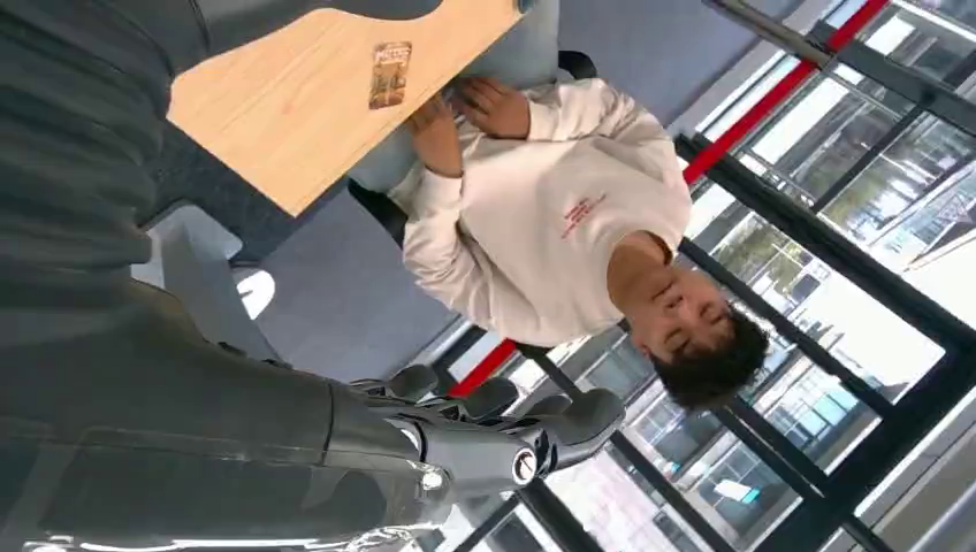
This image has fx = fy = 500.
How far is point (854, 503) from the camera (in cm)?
273.4
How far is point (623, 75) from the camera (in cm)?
273.4
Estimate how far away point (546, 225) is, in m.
1.016
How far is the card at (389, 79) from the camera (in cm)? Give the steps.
Physical span ≈ 8.1 cm
Edge pixels: (387, 106), (393, 42)
Apparent span = √((393 − 387)² + (106 − 42)²) = 64 px
Depth = focal length × physical span ÷ apparent span = 500 × 8.1 ÷ 64 = 63.3 cm
